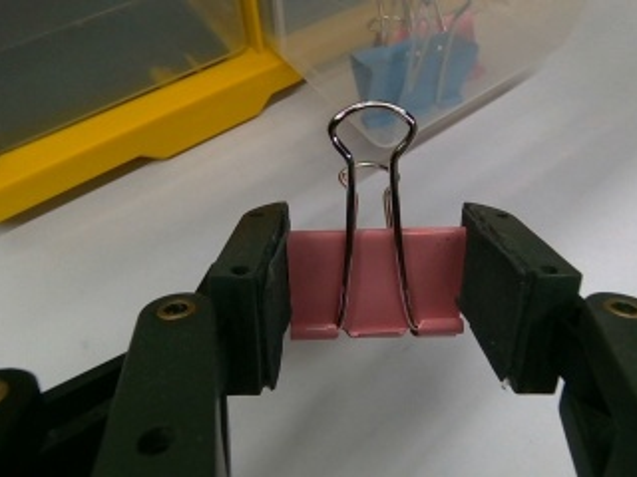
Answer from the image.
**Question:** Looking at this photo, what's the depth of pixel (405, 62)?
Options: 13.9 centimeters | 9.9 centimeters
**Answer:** 13.9 centimeters

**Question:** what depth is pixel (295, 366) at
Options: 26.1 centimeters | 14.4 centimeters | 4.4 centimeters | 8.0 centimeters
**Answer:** 14.4 centimeters

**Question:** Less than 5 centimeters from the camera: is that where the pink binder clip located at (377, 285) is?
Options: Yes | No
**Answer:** No

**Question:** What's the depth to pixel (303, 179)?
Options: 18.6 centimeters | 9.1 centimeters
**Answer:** 18.6 centimeters

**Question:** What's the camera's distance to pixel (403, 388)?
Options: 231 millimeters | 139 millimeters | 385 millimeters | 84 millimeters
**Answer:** 139 millimeters

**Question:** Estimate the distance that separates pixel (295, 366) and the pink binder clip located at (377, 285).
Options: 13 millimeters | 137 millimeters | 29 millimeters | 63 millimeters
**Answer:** 63 millimeters

